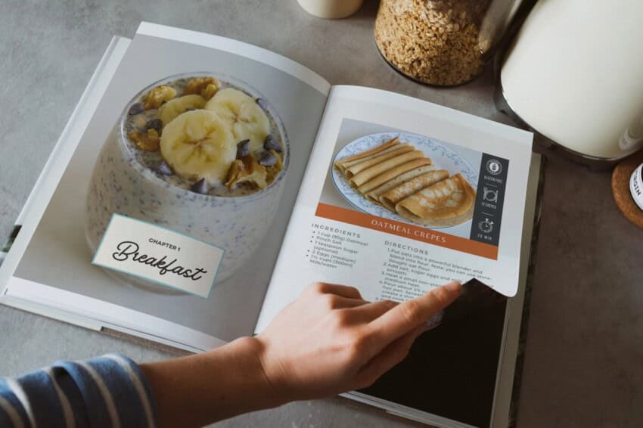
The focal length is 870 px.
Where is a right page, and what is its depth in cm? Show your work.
Position in the image: (404, 202)
Edges: (286, 236), (529, 163)
Size in the image = √((529 - 286)² + (236 - 163)²) = 254 px
Real size ≈ 22.5 cm
Distance = focal length · real size / size in the image = 870 · 22.5 / 254 = 77.1 cm
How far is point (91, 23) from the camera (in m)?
0.85
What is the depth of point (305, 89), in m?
0.80
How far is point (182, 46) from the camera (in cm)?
80.8
